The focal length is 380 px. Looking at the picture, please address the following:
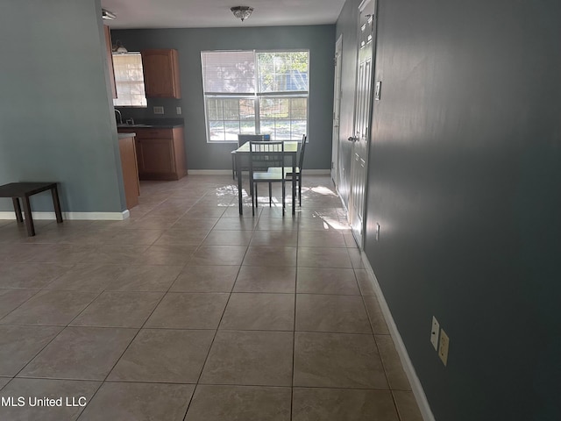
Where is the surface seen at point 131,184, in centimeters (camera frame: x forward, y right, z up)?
(478, -189, 33)

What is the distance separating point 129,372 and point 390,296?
1462mm

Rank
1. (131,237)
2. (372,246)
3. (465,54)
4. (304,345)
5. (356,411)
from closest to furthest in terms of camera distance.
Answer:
(465,54) → (356,411) → (304,345) → (372,246) → (131,237)

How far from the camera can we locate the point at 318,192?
558 centimetres

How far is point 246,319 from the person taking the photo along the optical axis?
7.52 feet

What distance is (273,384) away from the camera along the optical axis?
177cm

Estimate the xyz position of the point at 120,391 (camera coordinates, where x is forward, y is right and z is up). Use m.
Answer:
(1.74, -0.74, -0.83)

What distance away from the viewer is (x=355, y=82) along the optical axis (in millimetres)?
3721

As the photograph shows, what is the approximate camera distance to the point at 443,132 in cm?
140

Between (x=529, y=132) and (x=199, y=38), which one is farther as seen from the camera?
(x=199, y=38)

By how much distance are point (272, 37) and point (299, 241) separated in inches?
173

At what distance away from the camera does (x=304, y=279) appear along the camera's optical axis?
9.23 feet

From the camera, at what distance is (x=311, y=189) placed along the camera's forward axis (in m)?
5.80

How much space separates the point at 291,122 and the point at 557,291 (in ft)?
20.9

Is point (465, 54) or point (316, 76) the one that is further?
point (316, 76)

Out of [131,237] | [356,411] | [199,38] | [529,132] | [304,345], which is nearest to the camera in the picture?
[529,132]

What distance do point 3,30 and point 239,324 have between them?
3.92m

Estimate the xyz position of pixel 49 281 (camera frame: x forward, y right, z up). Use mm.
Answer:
(2838, -1734, -530)

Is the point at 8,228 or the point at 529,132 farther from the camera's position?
the point at 8,228

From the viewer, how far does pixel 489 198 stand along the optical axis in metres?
1.06

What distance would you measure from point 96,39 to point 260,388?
3.73 m

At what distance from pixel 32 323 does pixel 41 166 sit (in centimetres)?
251

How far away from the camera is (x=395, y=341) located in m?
2.04
